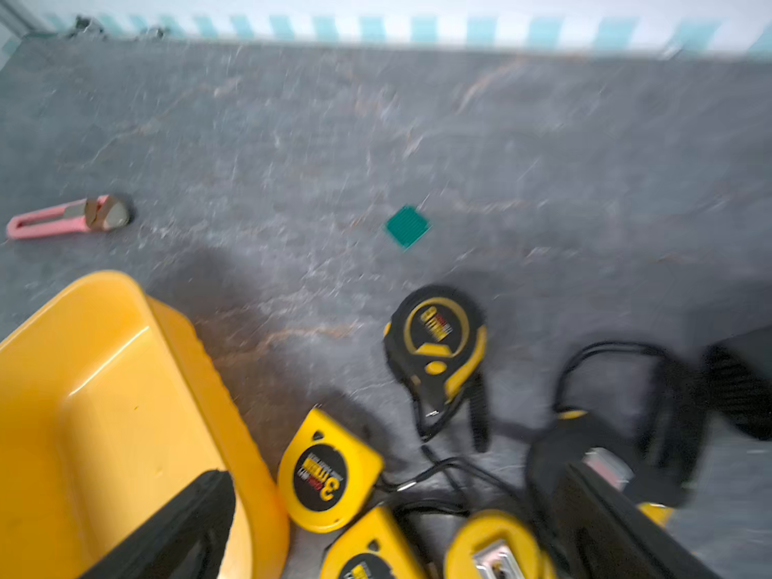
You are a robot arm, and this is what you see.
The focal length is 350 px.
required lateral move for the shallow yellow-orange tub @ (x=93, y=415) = left
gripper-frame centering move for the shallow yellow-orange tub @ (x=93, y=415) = 24.8 centimetres to the left; 11.9 centimetres down
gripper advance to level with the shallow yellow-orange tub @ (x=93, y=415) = 15.0 centimetres
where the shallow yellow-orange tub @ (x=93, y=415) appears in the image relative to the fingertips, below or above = above
